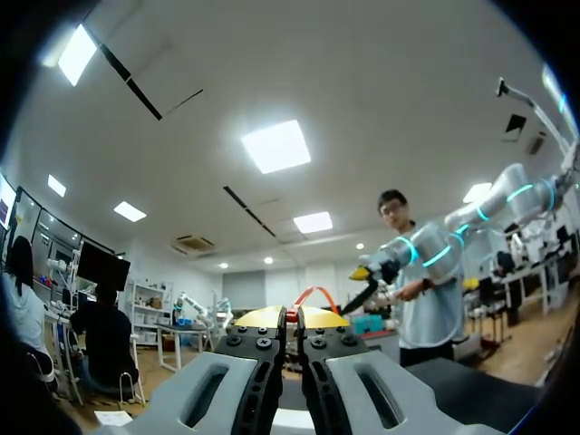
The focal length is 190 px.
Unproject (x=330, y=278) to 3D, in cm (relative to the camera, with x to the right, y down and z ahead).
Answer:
(96.9, 146.8, 496.2)

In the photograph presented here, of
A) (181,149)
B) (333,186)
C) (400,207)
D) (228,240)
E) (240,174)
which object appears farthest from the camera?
(228,240)

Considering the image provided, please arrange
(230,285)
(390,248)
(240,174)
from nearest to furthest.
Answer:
(390,248) < (240,174) < (230,285)

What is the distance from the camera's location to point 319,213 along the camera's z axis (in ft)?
10.346

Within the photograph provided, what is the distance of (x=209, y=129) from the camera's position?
157.5cm

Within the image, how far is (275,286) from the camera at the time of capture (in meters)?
5.302

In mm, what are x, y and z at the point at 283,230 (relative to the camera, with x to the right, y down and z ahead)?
(-211, 127, 3686)

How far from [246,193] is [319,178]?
3.291 feet

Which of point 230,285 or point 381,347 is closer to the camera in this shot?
point 381,347

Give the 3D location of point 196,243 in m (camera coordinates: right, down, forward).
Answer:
(-2.217, 0.437, 3.942)

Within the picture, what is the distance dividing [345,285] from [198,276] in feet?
13.808

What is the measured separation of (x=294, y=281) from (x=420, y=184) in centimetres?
405.4

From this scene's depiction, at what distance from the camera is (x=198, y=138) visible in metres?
1.640

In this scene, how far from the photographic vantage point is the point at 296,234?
12.642 ft

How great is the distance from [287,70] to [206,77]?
659 millimetres

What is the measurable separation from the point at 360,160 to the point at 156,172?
8.478ft

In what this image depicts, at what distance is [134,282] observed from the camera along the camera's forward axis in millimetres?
2963

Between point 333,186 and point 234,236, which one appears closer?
point 333,186

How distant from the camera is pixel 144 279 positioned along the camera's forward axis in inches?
133.63

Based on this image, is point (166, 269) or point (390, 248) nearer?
point (390, 248)

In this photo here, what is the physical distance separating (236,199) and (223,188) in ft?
0.951

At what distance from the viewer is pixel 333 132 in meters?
1.767

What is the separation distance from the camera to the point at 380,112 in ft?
4.992
